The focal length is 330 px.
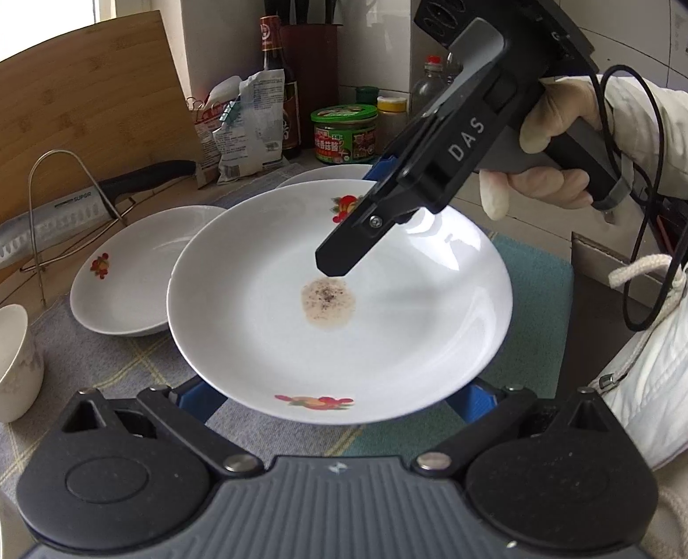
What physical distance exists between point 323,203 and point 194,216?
17.3cm

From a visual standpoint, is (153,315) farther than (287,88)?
No

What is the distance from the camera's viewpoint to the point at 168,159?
14.28 inches

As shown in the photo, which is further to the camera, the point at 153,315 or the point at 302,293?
the point at 153,315

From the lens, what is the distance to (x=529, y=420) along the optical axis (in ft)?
0.27

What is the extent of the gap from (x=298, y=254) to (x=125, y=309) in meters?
0.17

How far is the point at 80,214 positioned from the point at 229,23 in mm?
396

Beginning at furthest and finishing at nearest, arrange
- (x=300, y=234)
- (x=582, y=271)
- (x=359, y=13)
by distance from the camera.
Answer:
(x=359, y=13)
(x=582, y=271)
(x=300, y=234)

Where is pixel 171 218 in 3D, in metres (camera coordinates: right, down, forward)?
(-0.190, -0.068, 0.326)

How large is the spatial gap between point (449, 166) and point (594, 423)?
0.09 metres

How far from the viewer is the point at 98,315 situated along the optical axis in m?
0.23

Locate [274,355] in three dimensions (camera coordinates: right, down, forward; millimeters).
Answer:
(-34, 37, 157)

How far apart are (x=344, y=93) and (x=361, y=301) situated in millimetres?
522

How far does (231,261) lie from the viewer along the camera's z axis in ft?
0.64

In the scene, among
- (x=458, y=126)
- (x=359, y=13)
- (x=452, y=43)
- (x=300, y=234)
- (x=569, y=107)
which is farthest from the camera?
(x=359, y=13)

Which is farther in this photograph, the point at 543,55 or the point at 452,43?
the point at 452,43

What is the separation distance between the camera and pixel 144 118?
0.32m

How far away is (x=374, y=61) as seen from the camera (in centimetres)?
49.3

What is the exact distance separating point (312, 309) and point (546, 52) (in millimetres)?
184

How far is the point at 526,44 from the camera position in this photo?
104 mm

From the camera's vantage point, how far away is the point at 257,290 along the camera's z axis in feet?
0.63

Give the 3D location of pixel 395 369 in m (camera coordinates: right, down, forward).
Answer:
(0.024, 0.042, 0.149)

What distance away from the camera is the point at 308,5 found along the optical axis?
0.45 metres
